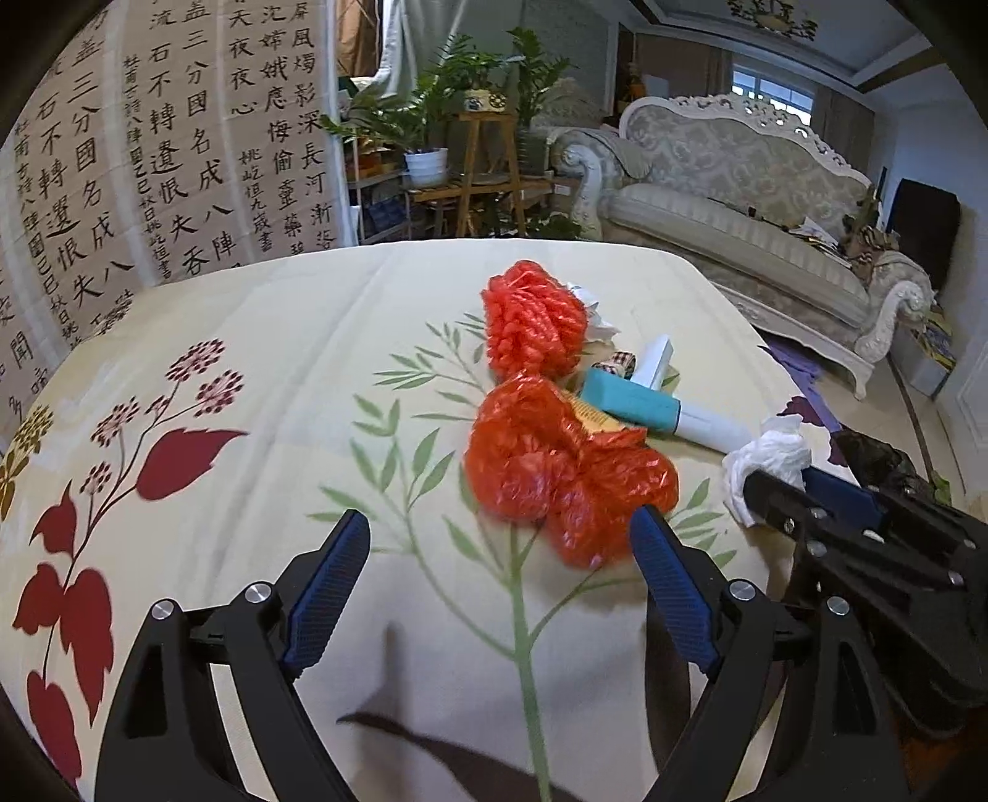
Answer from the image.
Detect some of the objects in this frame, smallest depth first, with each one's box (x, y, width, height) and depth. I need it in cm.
1. red plastic bag: [464, 374, 215, 194], 12.5 cm
2. teal and white tube: [580, 368, 174, 86], 17.6 cm
3. red plastic bag: [481, 260, 106, 119], 17.6 cm
4. white crumpled tissue: [566, 283, 53, 59], 21.8 cm
5. white flower pot: [464, 89, 43, 24], 97.9 cm
6. green potted plant: [320, 36, 152, 152], 101.4 cm
7. wooden stool: [456, 112, 71, 126], 102.1 cm
8. white flower pot: [405, 148, 43, 41], 107.8 cm
9. white sofa: [551, 94, 382, 305], 153.1 cm

